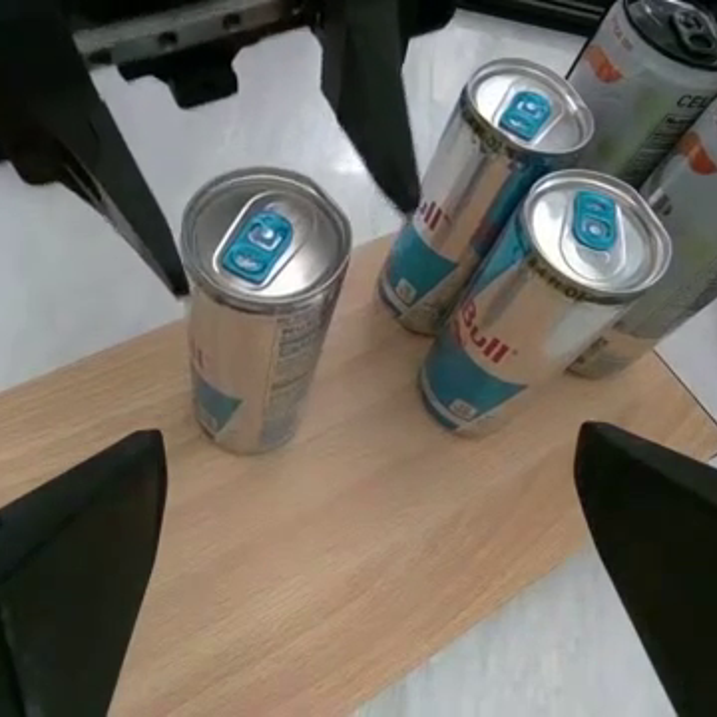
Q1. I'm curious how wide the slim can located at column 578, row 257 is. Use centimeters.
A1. about 4.8 cm

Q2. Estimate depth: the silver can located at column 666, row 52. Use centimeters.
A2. about 24.5 cm

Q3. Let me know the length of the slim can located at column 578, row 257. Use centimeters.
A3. about 12.9 cm

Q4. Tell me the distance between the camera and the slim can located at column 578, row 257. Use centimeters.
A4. about 21.5 cm

